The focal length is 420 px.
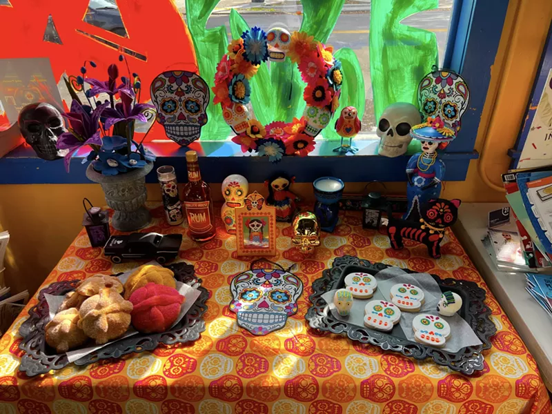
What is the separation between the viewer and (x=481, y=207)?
4.72 ft

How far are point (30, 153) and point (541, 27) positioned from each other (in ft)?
5.39

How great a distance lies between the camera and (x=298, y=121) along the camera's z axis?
1389 mm

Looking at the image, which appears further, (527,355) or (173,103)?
(173,103)

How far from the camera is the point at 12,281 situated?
1634 millimetres

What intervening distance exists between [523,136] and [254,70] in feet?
2.84

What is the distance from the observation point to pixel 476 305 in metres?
1.05

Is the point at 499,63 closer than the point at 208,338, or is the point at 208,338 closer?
the point at 208,338

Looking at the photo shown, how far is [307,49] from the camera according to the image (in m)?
1.21

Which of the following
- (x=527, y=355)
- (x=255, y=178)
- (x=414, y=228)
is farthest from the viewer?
(x=255, y=178)

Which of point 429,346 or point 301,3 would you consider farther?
point 301,3

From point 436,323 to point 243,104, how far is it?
816 millimetres

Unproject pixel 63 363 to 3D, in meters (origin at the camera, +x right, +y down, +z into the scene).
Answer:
(-0.46, 0.34, 0.92)

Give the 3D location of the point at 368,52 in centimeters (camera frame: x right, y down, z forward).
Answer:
(30, -50, 136)

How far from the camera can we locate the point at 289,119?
1.44m

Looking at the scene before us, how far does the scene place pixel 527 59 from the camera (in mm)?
1238

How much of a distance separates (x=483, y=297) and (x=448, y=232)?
11.9 inches

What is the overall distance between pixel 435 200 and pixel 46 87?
1.29 m

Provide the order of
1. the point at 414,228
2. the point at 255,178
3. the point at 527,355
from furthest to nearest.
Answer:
the point at 255,178 > the point at 414,228 > the point at 527,355

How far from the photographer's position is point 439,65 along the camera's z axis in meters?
1.38

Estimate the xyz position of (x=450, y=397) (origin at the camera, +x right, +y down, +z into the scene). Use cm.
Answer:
(36, 40, 88)

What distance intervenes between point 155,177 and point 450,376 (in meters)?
1.07

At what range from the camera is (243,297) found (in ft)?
3.63
